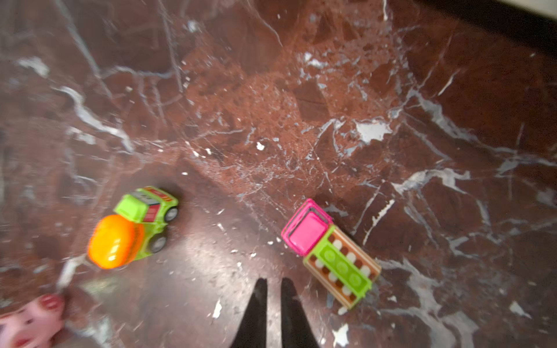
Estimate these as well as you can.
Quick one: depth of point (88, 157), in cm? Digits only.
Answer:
18.1
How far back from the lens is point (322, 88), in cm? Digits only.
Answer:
14.4
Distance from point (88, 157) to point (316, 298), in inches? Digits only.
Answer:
8.8
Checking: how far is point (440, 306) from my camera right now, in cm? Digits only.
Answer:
11.4
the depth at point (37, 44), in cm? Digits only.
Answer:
21.7
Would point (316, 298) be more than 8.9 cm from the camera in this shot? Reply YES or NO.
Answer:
YES
